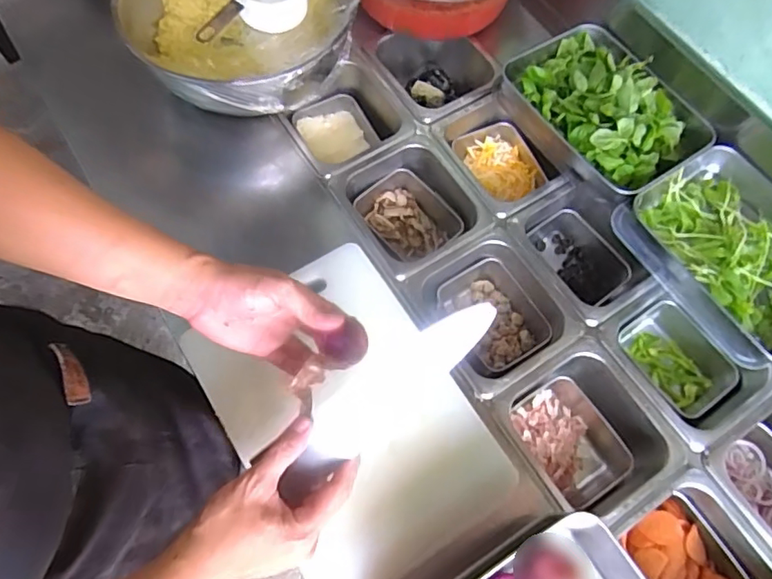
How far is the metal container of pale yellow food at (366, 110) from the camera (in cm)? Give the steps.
Opposite edges: (310, 163), (392, 92)
Physical size ≈ 16.0 cm
Size in the image = √((392 − 310)² + (163 − 92)²) = 108 px
Focal length ≈ 550 px
Distance = focal length × physical size / size in the image = 550 × 16.0 / 108 = 81.5 cm
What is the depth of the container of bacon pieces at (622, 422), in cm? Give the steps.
Opposite edges: (559, 363), (635, 492)
Physical size ≈ 18.2 cm
Size in the image = √((635 − 559)² + (492 − 363)²) = 150 px
Distance = focal length × physical size / size in the image = 550 × 18.2 / 150 = 66.7 cm
